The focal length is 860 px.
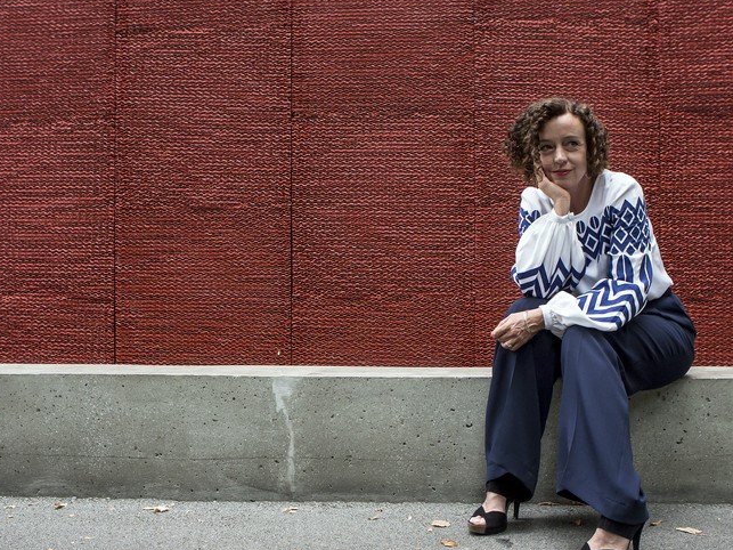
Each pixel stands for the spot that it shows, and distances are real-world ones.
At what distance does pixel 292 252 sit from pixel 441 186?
29.0 inches

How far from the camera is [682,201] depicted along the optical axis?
3.72 m

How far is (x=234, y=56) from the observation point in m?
3.89

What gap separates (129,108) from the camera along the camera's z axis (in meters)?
3.94

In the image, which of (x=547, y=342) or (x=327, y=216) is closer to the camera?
(x=547, y=342)

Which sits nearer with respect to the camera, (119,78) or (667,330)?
(667,330)

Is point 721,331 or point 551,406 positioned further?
point 721,331

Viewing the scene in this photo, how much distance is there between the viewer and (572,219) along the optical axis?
9.24 feet

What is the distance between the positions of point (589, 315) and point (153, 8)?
2.51 m

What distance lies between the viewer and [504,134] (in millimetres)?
3792

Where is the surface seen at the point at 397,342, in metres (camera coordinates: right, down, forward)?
(0.14, 0.30, 3.86)

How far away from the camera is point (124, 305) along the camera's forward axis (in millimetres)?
3958

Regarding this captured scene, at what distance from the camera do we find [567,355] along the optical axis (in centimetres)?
262

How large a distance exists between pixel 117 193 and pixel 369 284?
1.23 m

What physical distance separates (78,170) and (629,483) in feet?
9.17

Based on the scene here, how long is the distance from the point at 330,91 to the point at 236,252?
2.76ft

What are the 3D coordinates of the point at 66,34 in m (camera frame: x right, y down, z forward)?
(-1.38, -1.11, 3.98)

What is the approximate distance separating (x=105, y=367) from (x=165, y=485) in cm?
57

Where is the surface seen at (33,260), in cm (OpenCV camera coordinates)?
(-154, -7, 401)

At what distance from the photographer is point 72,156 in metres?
3.97

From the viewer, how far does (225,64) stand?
3.90 meters
